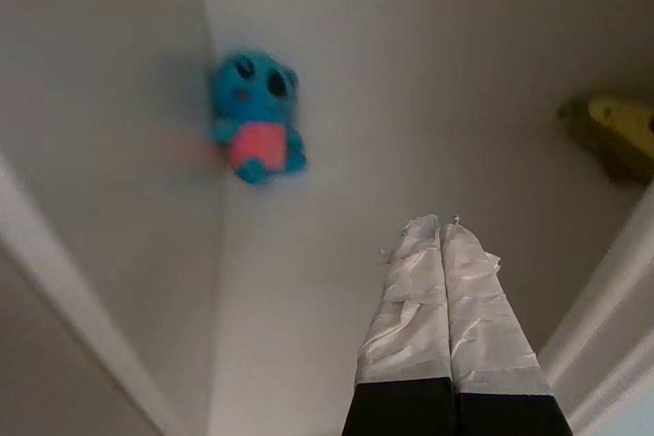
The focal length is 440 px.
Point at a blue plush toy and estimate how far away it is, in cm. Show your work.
Position in the image: (257, 115)
Edge pixels: (248, 50), (262, 184)
Span in the image = √((262 − 248)² + (184 − 50)²) = 135 px
Actual span ≈ 21.1 cm
Distance from the camera = focal length × actual span / span in the image = 440 × 21.1 / 135 = 68.8 cm
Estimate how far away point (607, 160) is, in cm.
80.6
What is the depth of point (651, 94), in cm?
84.4
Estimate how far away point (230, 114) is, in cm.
68.3
